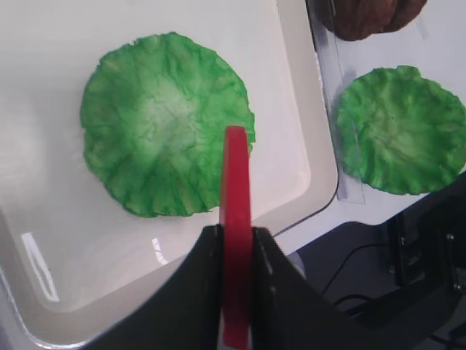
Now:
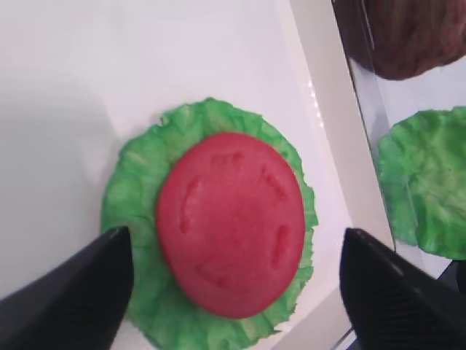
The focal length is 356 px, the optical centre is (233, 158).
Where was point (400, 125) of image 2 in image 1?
[359, 80]
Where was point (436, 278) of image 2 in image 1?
[389, 215]
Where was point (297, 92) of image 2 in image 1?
[270, 46]
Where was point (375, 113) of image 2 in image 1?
[344, 70]
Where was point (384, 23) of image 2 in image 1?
out of view
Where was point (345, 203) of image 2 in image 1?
[305, 139]
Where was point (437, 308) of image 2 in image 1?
on the gripper
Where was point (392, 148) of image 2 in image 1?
[351, 99]
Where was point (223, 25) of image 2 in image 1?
out of view
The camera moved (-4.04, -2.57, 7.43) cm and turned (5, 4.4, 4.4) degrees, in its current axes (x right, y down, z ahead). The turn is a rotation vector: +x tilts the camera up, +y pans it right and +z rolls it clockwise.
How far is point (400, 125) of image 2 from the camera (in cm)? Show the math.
In image 1: (359, 80)
Lens distortion: small
With the camera's turn undone = (359, 80) rotated by (-5, -4.4, -4.4) degrees = (322, 105)
Disparity in x = 322 - 400 = -78 px
Pixels from centre = 322 - 233 = 89 px
Depth = (focal length * move right - pixels from centre * move ahead) / disparity = (356 * (-4.04) - 89 * 7.43) / (-78) = (-1438.24 - 661.27) / (-78) = -2099.51 / (-78) = 26.9 cm
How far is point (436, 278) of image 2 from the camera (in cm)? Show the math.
In image 1: (389, 215)
Lens distortion: small
With the camera's turn undone = (389, 215) rotated by (-5, -4.4, -4.4) degrees = (365, 234)
Disparity in x = 365 - 436 = -71 px
Pixels from centre = 365 - 233 = 132 px
Depth = (focal length * move right - pixels from centre * move ahead) / disparity = (356 * (-4.04) - 132 * 7.43) / (-71) = (-1438.24 - 980.76) / (-71) = -2419 / (-71) = 34.1 cm
